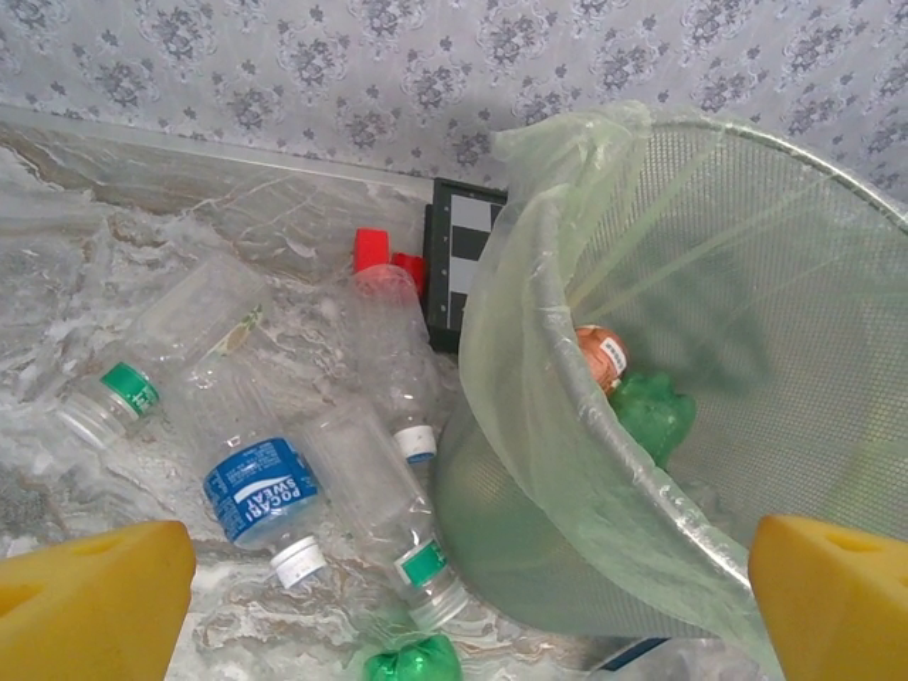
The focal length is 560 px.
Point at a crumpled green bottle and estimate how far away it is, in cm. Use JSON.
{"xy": [653, 412], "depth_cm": 40.9}
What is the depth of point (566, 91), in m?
0.56
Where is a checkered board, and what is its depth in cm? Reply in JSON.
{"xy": [461, 263], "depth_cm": 52.0}
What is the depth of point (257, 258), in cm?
50.9
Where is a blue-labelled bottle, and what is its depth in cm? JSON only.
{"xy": [256, 490], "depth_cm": 34.9}
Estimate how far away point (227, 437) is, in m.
0.36
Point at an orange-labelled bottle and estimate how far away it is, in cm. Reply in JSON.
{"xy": [603, 355], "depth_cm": 41.6}
